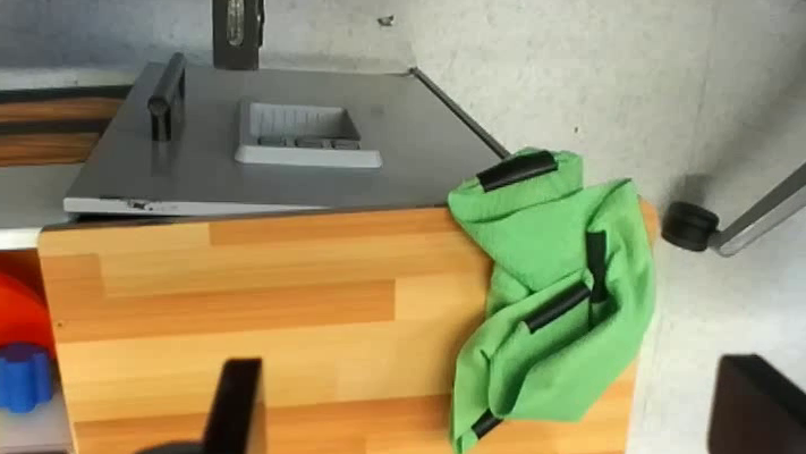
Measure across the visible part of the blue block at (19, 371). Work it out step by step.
True size ≈ 5.2 cm
Endpoints: (17, 343), (22, 412)
Size in pixels = √((22 - 17)² + (412 - 343)²) = 69 px
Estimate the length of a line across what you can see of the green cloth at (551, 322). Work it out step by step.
True size ≈ 16.4 cm
Endpoints: (549, 172), (553, 420)
Size in pixels = √((553 - 549)² + (420 - 172)²) = 248 px
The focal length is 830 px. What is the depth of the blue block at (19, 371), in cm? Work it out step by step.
Distance from the camera = focal length · true size / size in pixels = 830 · 5.2 / 69 = 62.6 cm
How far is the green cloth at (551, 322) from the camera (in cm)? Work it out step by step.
Distance from the camera = focal length · true size / size in pixels = 830 · 16.4 / 248 = 54.9 cm
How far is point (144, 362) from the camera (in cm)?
56.9
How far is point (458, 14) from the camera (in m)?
1.059
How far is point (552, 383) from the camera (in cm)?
53.9
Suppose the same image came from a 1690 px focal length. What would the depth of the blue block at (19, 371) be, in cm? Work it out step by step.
Distance from the camera = focal length · true size / size in pixels = 1690 · 5.2 / 69 = 127.4 cm
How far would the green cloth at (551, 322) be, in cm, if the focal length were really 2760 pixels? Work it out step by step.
Distance from the camera = focal length · true size / size in pixels = 2760 · 16.4 / 248 = 182.5 cm
